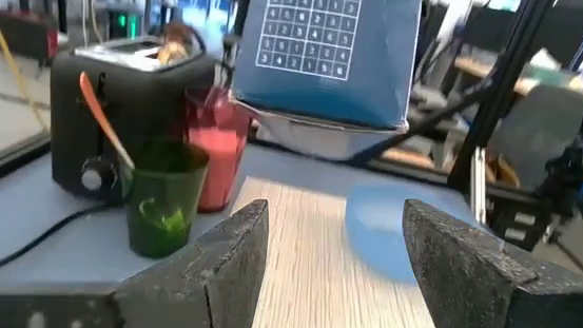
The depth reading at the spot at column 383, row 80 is 12.3cm.
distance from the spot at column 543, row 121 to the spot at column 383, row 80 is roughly 201.9cm
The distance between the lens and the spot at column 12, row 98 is 250.1cm.
